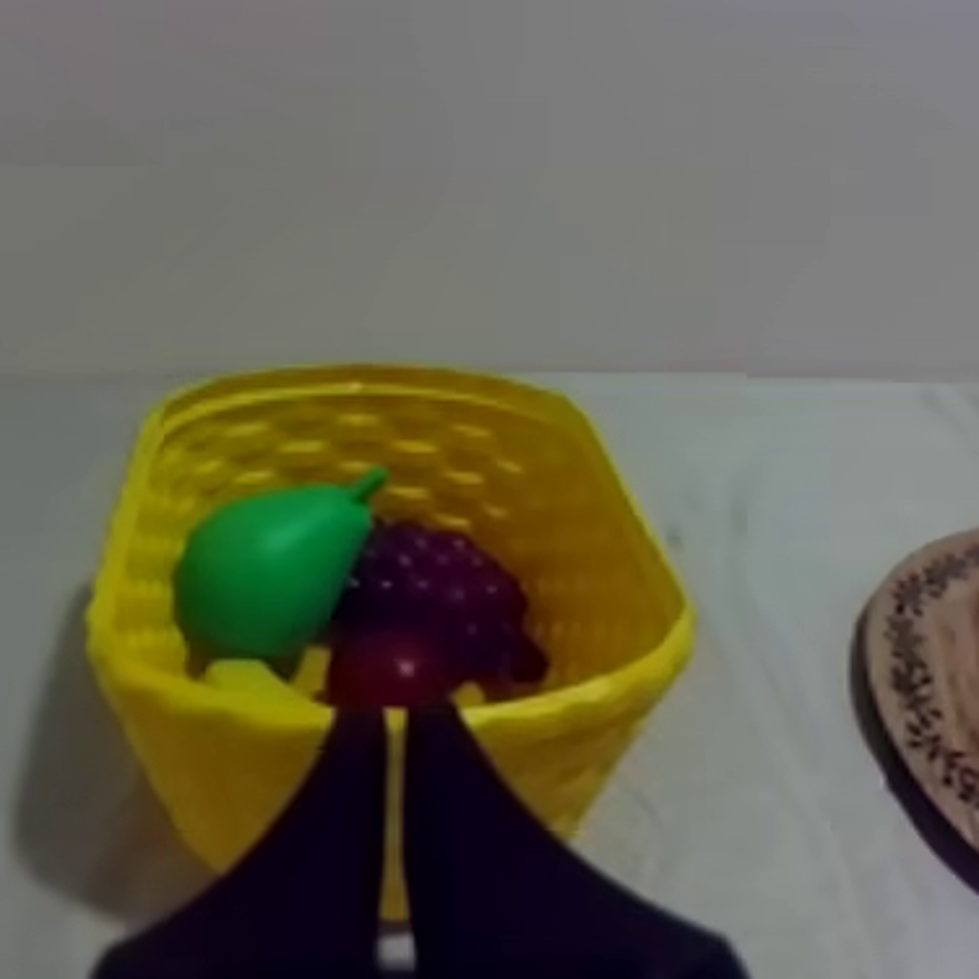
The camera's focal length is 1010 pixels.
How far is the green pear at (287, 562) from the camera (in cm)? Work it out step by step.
Physical size: about 6.3 cm
Edge pixels: (195, 524), (344, 586)
Size in pixels = sqrt((344 - 195)^2 + (586 - 524)^2) = 161 px
Distance from the camera = focal length * physical size / size in pixels = 1010 * 6.3 / 161 = 39.5 cm
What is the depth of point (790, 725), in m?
0.384
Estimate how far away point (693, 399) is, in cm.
64.5
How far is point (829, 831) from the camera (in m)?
0.334
